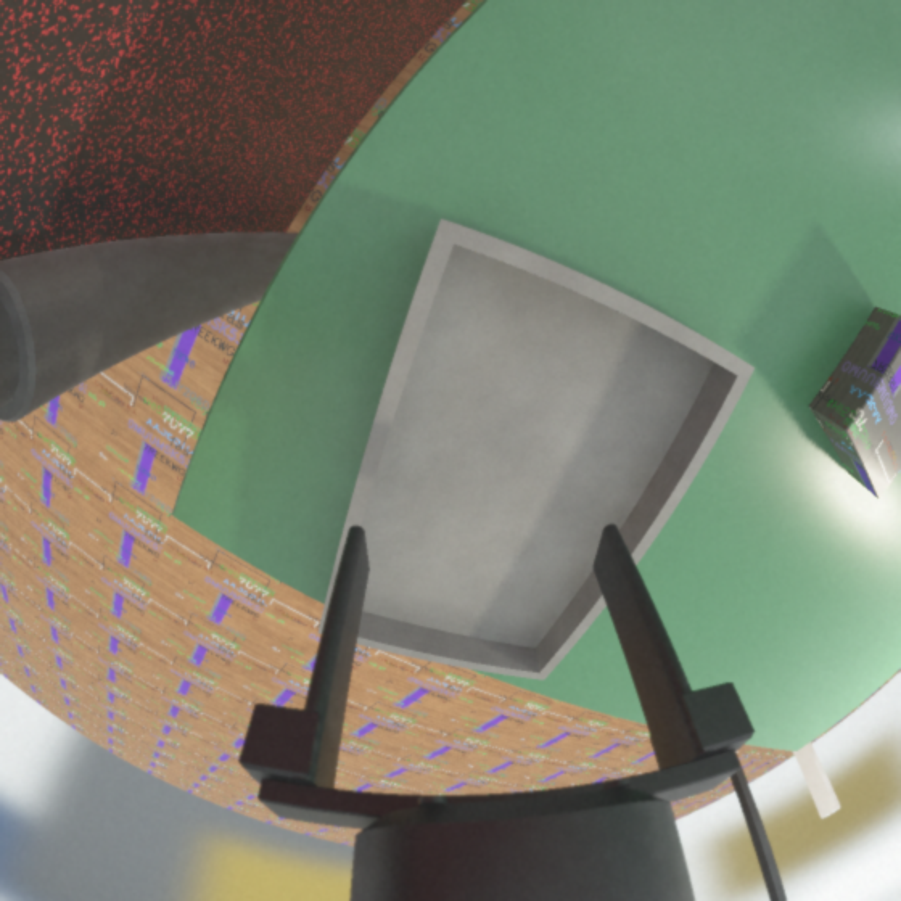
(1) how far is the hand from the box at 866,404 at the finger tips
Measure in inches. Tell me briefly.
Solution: Roughly 7.6 inches.
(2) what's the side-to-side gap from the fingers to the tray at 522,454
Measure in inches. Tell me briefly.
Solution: It's 0.7 inches right.
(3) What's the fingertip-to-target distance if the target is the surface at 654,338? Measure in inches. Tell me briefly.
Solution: Something like 4.2 inches.
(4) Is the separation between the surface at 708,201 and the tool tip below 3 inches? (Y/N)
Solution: N.
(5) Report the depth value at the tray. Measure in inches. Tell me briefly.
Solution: I'd say 7.2 inches.
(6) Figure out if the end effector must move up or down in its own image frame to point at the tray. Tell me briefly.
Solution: Up in the wrist-cam view.
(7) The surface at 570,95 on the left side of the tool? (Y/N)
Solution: N.
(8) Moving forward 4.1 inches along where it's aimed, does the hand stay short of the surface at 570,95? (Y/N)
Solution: N.
